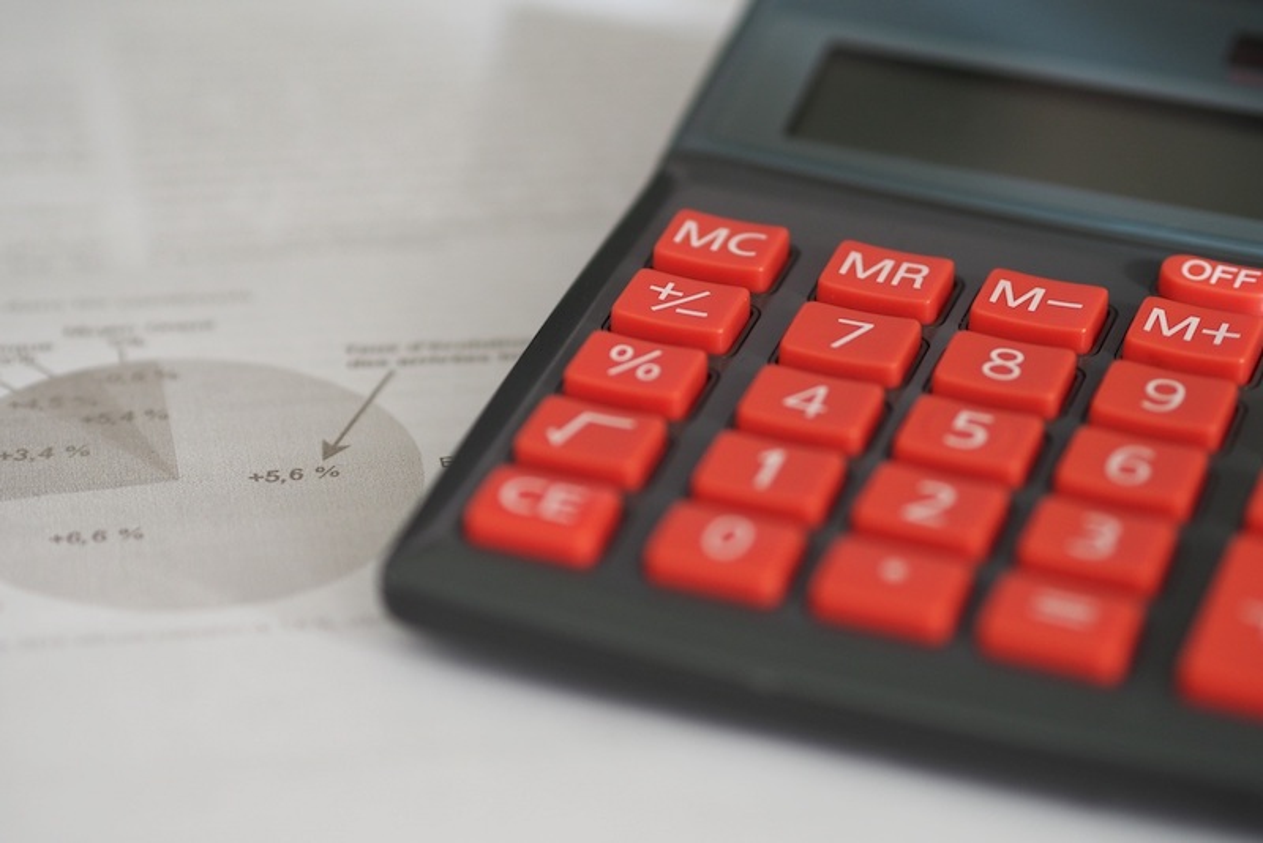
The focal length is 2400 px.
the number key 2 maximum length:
1.4 cm
